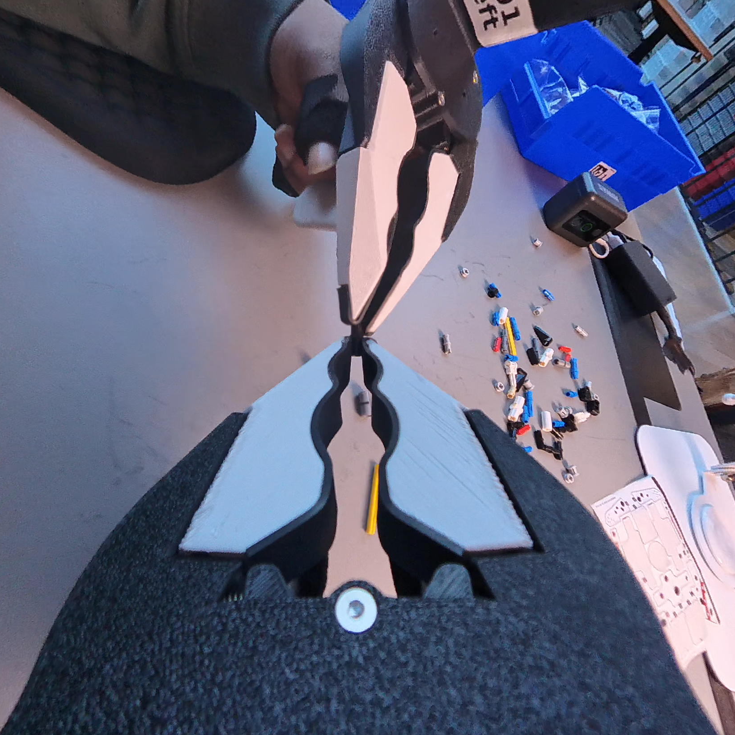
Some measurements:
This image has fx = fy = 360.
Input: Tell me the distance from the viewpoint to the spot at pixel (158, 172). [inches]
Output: 8.7 inches
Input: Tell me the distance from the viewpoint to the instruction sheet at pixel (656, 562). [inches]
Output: 12.1 inches
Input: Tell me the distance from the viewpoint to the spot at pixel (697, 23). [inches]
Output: 167.0 inches
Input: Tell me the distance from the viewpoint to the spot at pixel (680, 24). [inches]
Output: 90.1 inches
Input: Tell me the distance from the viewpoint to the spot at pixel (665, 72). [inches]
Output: 172.8 inches
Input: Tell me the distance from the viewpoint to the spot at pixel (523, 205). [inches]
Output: 18.2 inches
